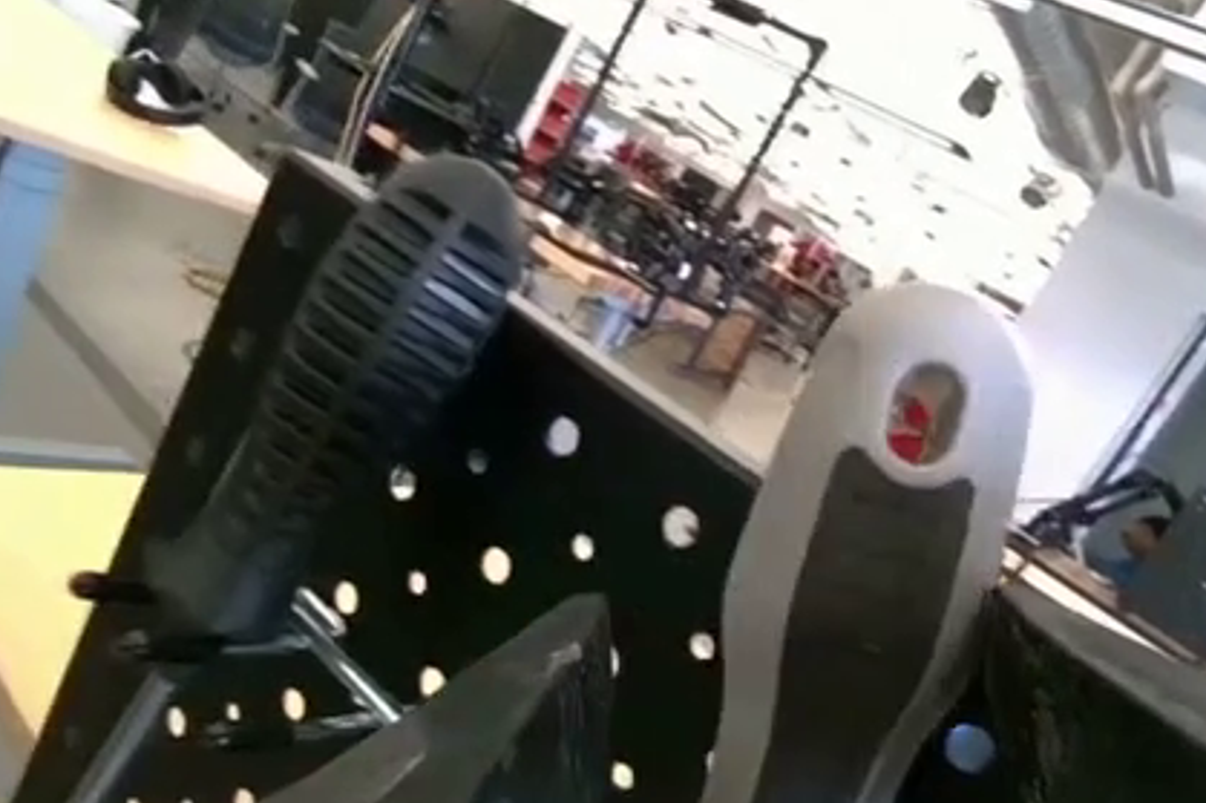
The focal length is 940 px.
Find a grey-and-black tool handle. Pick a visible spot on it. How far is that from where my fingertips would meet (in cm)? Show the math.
Where the fingertips would meet: pixel (788, 642), depth ≈ 10.9 cm
Grey-and-black tool handle: pixel (862, 602), depth ≈ 9.0 cm
Ahead = object depth − fingertip depth = 9.0 − 10.9 = -1.9 cm
Right of the fingertips ≈ 0.5 cm
Down from the fingertips ≈ -0.7 cm
Total distance = √(ahead² + right² + down²) = √((-1.9)² + 0.5² + (-0.7)²) = 2.1 cm
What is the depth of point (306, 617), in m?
0.160
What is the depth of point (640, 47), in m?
3.986
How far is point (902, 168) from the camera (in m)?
4.295
